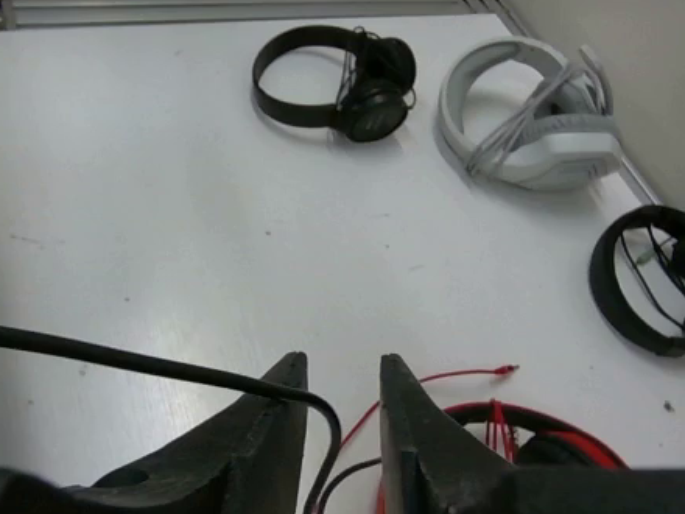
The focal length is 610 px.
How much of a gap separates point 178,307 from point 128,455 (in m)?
0.122

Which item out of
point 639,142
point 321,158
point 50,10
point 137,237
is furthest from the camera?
point 639,142

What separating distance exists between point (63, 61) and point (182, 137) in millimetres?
149

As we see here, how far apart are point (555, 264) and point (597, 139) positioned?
127 millimetres

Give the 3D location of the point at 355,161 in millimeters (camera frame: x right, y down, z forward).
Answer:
(14, -97, 630)

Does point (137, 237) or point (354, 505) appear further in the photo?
point (137, 237)

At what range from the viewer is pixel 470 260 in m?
0.586

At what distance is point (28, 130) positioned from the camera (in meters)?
0.563

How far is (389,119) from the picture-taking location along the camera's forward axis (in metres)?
0.626

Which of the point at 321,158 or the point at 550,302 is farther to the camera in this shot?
the point at 321,158

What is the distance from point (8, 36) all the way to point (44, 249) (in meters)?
0.267

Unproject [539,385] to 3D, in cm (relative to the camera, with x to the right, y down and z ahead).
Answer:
(17.2, 11.2, 52.1)

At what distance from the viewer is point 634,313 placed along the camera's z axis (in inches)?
21.79

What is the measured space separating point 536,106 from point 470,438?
59.4cm

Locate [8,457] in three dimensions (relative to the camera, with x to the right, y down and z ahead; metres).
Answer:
(-0.219, 0.131, 0.399)

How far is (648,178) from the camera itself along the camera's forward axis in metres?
0.750

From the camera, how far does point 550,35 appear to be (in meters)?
0.869

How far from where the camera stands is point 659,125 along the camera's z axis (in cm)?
72.3

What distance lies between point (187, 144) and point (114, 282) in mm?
168

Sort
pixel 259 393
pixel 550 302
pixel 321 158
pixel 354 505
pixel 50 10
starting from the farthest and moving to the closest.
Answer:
pixel 50 10 → pixel 321 158 → pixel 550 302 → pixel 354 505 → pixel 259 393

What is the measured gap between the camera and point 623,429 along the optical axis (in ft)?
1.683

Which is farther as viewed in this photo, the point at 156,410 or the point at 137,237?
the point at 137,237

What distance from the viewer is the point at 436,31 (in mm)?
803
